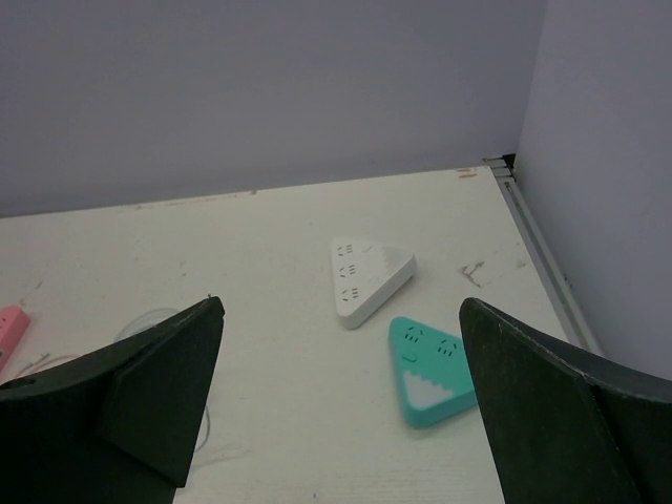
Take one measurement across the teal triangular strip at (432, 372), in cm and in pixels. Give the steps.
Physical span ≈ 11.3 cm
Endpoints: (422, 323), (442, 420)
Span in pixels = √((442 - 422)² + (420 - 323)²) = 99 px
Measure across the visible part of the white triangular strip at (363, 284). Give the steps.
Physical span ≈ 9.6 cm
Endpoints: (333, 284), (403, 284)
Span in pixels = 403 - 333 = 70 px
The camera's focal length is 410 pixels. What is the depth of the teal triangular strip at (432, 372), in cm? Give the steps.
Depth = focal length · physical span / span in pixels = 410 · 11.3 / 99 = 46.8 cm
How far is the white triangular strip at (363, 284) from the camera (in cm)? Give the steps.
Depth = focal length · physical span / span in pixels = 410 · 9.6 / 70 = 56.2 cm
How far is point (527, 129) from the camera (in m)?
0.73
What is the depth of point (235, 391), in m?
0.51
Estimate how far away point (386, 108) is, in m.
0.72
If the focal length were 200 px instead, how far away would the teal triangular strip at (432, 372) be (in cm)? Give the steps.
Depth = focal length · physical span / span in pixels = 200 · 11.3 / 99 = 22.8 cm
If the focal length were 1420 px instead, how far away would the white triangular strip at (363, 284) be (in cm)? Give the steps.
Depth = focal length · physical span / span in pixels = 1420 · 9.6 / 70 = 194.7 cm
